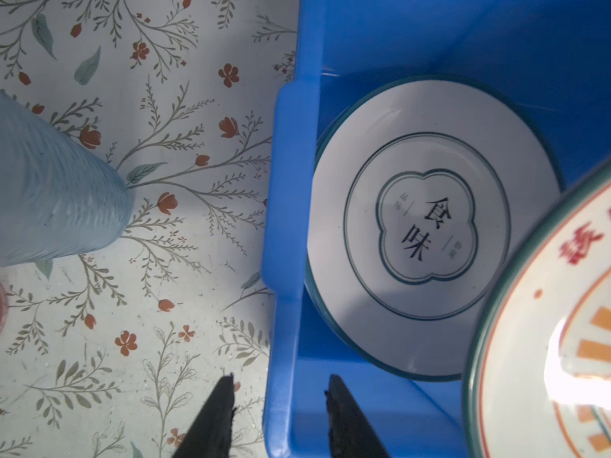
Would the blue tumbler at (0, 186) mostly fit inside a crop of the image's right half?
No.
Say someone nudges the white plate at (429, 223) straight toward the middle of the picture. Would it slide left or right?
Left.
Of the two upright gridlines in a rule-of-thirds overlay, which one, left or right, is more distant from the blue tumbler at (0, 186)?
Right.
